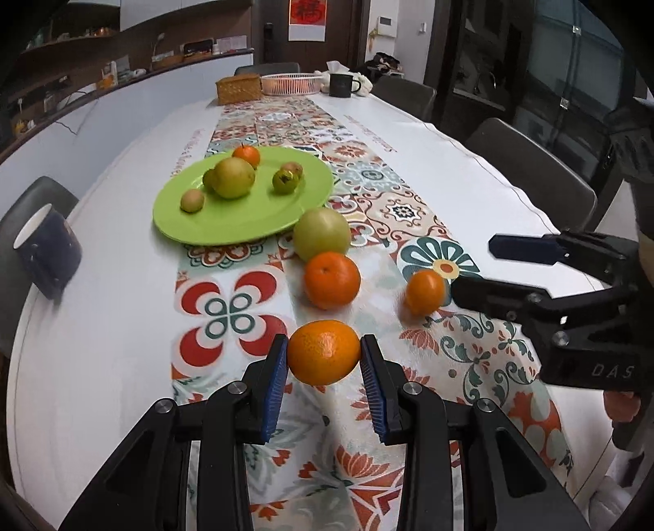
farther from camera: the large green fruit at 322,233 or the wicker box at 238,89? The wicker box.
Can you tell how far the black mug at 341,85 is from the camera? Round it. About 0.72m.
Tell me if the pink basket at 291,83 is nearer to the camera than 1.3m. Yes.
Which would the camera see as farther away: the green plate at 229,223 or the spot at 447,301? The green plate at 229,223.
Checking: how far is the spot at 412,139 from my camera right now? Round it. About 0.48m.
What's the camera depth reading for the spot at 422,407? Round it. About 0.07m.
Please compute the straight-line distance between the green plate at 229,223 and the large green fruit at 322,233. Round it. About 0.11m.
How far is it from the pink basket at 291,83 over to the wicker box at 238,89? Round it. About 0.19m.
